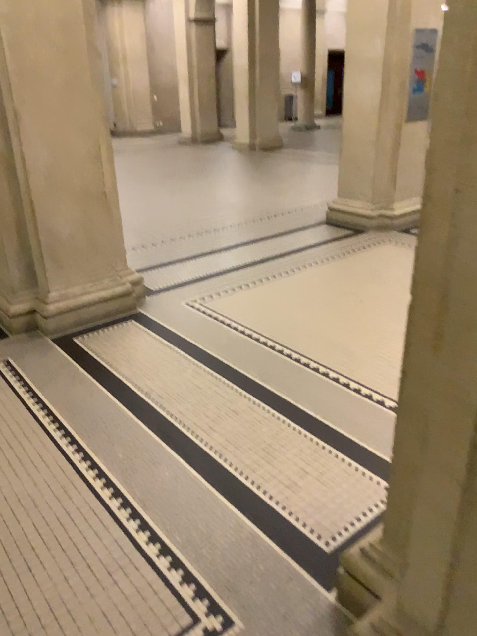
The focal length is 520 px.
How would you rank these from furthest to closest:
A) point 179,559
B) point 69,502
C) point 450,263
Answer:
point 69,502
point 179,559
point 450,263

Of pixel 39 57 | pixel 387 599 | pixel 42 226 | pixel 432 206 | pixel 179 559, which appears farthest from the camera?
pixel 42 226

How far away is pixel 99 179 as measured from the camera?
381cm

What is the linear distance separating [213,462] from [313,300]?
2.05m

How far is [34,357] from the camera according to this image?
3.49m

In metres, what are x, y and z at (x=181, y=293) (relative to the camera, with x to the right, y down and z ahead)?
(-0.48, -0.15, 4.45)

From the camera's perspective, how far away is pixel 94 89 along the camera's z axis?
11.9 feet

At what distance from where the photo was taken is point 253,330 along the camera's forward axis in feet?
12.3

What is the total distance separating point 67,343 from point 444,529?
2999 mm

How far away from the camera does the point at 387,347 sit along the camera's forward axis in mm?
3473

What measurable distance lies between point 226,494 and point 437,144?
1687mm

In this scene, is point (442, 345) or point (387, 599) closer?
point (442, 345)

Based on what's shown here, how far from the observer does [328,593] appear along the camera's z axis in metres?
1.83

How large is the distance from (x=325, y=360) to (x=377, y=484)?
112 centimetres

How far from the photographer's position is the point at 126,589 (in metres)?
1.86

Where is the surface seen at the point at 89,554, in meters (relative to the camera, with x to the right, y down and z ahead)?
(-0.57, 0.93, 2.01)

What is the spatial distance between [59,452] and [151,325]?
1.46 m

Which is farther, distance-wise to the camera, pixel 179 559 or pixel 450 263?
pixel 179 559

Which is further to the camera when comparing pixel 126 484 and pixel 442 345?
pixel 126 484

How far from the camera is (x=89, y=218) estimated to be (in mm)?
3822

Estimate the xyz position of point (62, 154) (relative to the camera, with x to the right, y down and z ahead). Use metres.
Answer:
(-1.19, -1.06, 3.55)

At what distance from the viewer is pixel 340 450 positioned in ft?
8.31

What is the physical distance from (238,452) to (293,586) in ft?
2.52
